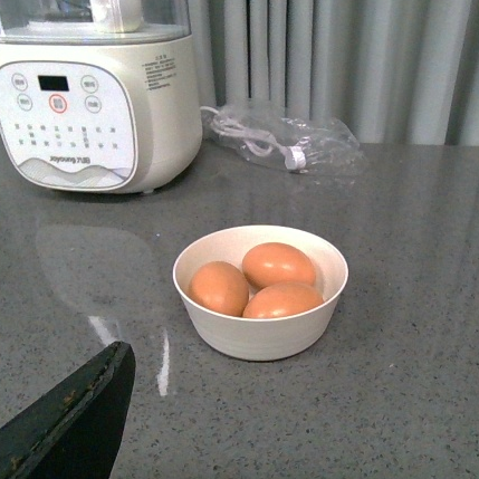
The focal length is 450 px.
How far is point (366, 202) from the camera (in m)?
0.515
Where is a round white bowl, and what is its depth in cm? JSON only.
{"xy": [245, 338], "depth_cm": 27.1}
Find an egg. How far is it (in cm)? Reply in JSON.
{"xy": [218, 288], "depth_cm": 29.1}
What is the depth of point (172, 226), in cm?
46.0
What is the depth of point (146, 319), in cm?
32.9
